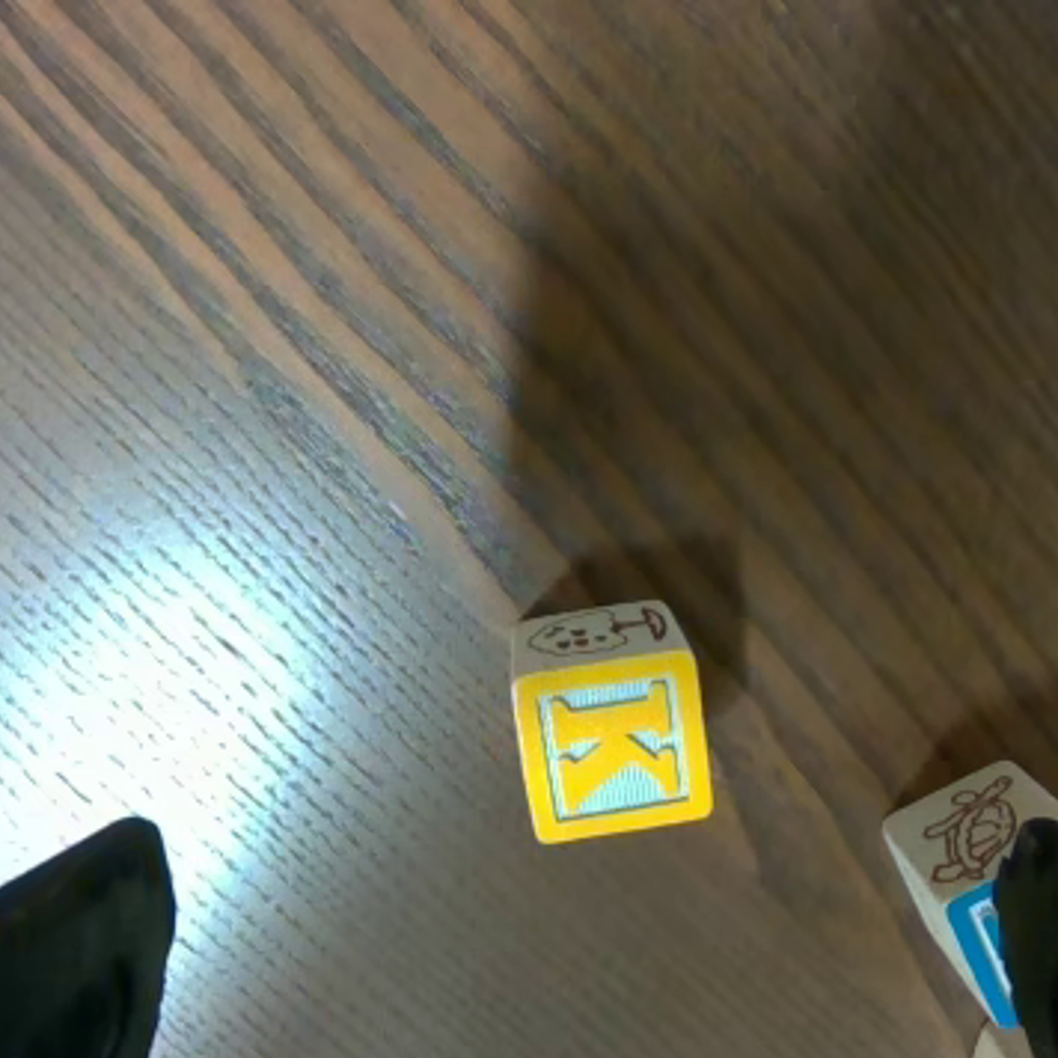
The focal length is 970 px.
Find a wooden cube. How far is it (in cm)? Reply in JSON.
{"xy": [607, 693], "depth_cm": 15.4}
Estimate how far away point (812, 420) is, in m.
0.177
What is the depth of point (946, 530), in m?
0.184
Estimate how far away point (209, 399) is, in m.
0.169
